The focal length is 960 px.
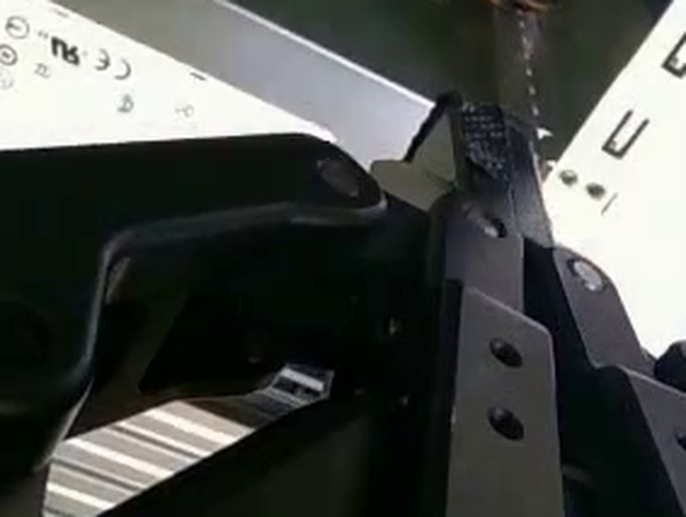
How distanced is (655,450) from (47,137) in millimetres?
181

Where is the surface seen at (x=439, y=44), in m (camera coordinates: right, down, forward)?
(0.025, -0.055, 0.242)

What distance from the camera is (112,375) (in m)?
0.09

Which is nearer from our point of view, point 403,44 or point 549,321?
point 549,321

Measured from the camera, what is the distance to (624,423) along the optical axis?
3.60 inches

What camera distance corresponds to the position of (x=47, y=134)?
23.1 cm

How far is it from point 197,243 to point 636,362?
5.1cm

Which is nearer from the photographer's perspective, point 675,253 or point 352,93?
point 352,93

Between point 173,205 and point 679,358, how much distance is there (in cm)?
6.0

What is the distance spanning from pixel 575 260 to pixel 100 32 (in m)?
0.13

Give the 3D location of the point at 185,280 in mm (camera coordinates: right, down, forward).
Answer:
(-15, 2, 94)

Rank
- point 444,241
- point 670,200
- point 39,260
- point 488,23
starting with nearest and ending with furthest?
point 39,260 < point 444,241 < point 488,23 < point 670,200

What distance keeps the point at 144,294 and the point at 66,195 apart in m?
0.01

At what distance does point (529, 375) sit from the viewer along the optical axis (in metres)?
0.09

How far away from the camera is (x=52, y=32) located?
215mm

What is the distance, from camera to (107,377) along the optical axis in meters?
0.09

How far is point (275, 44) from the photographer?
8.31 inches

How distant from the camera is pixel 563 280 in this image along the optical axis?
11.7 centimetres

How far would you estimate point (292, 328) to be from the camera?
0.356 feet

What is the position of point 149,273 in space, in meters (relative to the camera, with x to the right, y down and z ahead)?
(-0.017, 0.001, 0.090)

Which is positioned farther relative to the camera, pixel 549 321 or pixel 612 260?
pixel 612 260

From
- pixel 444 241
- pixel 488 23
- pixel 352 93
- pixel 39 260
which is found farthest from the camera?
pixel 488 23

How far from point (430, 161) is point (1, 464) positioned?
0.288ft
